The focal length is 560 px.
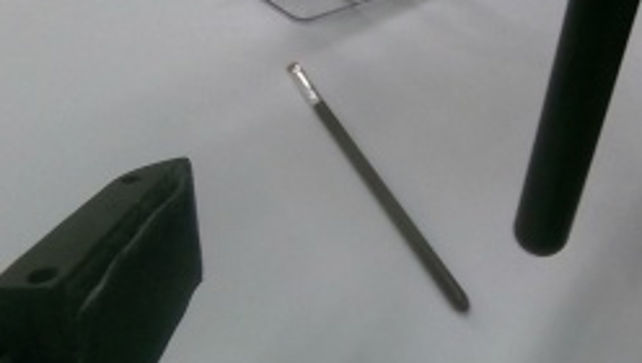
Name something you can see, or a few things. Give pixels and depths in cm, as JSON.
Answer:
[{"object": "thin dark stick", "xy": [379, 187], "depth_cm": 22.0}]

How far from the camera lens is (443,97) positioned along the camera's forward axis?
274 mm

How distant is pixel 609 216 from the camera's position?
0.226m

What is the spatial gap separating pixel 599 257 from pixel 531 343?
0.177 ft

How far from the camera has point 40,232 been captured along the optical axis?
0.193 m

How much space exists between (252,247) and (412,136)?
94 mm

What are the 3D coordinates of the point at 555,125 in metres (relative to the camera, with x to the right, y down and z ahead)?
(0.044, -0.010, 0.102)

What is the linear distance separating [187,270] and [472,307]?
4.76 inches

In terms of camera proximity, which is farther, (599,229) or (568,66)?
(599,229)

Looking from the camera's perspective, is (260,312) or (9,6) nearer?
(260,312)

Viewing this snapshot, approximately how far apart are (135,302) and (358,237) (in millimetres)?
132

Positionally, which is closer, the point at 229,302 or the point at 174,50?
the point at 229,302

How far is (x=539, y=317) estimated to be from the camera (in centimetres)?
18.8

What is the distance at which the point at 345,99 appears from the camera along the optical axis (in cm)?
26.3

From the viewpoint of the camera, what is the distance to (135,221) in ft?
0.260

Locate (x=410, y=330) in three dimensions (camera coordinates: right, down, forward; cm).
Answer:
(2.9, 4.7, 17.9)

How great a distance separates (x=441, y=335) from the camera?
0.179 m

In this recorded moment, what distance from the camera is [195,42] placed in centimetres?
28.2
